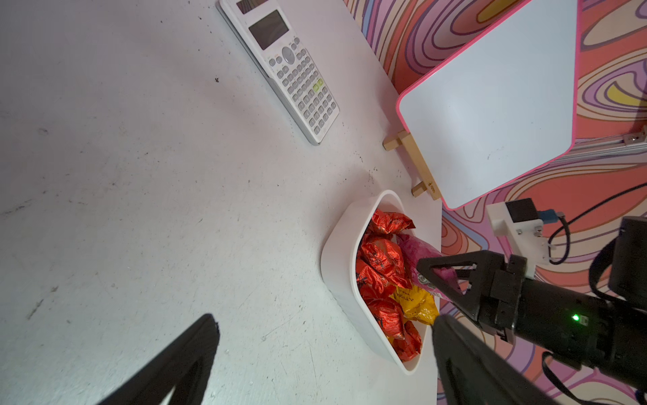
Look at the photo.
**Question:** lateral offset of the pink sachet seen at (417, 251) from the gripper fingers? Tell me briefly.
**Answer:** Approximately 5.1 in to the right.

**Question:** How far does the arm still need to advance before the fingertips are even with the calculator seen at (290, 70)? Tell me briefly.
**Answer:** Close to 9.6 in.

**Question:** Distance and direction, both horizontal and vertical, from the gripper's aim to the calculator seen at (290, 70)? Answer in a sentence.
**Answer:** 1.6 in to the left and 3.7 in up should do it.

**Question:** Robot self-check: advance 10 in in gripper direction; still short of the pink sachet seen at (417, 251)? (Y/N)
**Answer:** N

